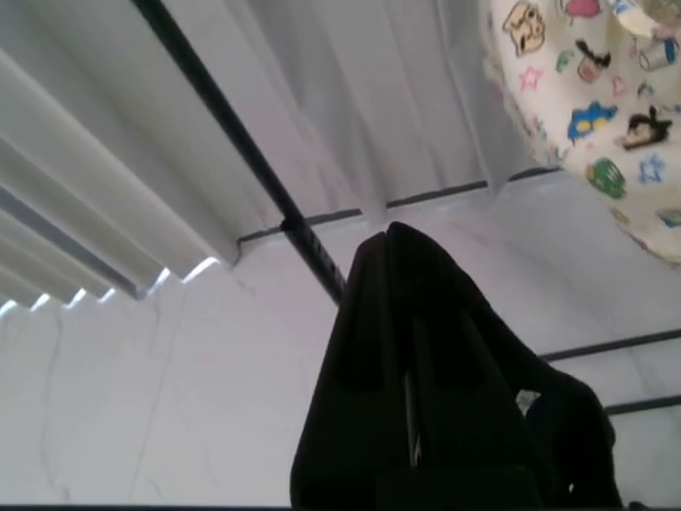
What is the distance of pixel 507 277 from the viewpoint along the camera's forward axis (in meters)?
1.235

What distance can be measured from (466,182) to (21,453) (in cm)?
166.0

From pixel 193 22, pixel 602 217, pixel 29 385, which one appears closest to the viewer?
pixel 193 22

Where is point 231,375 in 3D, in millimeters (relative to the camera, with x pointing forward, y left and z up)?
(1367, 321, -357)

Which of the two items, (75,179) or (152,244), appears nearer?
(75,179)

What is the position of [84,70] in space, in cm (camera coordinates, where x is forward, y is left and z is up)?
(115.1, 63.8, 46.2)

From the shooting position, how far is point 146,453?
1318 mm

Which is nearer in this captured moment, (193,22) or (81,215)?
(193,22)

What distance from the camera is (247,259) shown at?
5.294 feet

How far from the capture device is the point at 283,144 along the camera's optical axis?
136.0 centimetres

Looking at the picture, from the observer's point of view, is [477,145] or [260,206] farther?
[260,206]

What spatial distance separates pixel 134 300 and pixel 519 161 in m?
1.406

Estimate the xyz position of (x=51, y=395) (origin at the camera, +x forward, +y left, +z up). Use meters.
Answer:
(1.570, 0.983, -0.477)

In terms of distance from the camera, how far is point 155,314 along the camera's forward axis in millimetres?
1615

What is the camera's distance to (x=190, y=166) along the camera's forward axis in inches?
56.22

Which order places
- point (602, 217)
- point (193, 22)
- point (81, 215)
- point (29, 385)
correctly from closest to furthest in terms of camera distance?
1. point (193, 22)
2. point (602, 217)
3. point (81, 215)
4. point (29, 385)

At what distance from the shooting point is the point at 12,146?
1.233m

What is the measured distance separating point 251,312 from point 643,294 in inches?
42.92

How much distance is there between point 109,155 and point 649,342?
1417mm

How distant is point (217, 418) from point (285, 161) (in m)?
0.780

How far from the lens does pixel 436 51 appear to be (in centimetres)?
113.6

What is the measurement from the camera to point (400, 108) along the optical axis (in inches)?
49.90

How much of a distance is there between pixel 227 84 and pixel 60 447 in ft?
4.001
